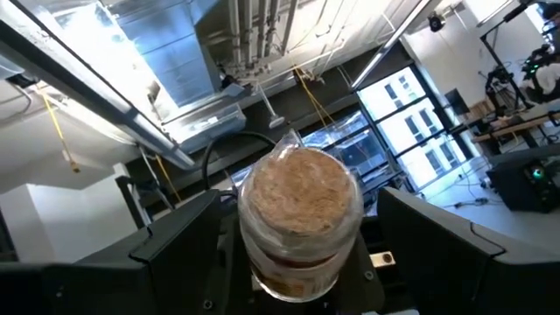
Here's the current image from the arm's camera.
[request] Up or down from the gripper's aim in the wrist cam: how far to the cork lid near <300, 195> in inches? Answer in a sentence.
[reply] In the eye-in-hand camera, the up/down gap between the gripper's aim and the cork lid near <300, 195> is 0.5 inches up.
